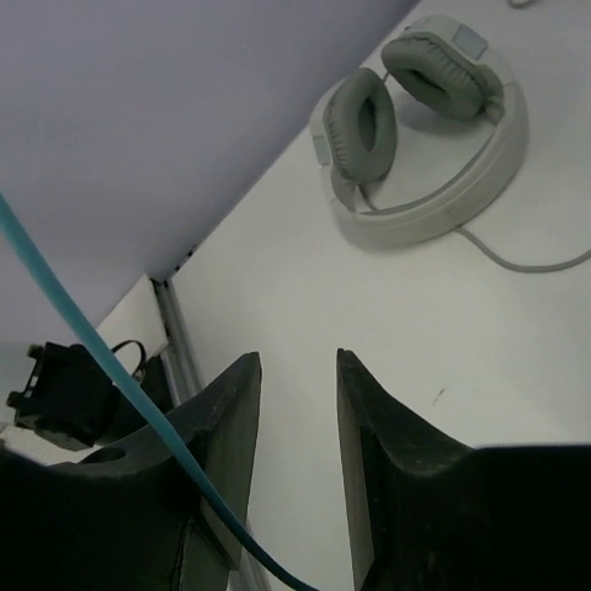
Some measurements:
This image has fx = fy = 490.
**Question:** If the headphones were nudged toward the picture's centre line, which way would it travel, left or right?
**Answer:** left

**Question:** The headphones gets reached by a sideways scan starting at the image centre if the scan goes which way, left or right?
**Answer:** right

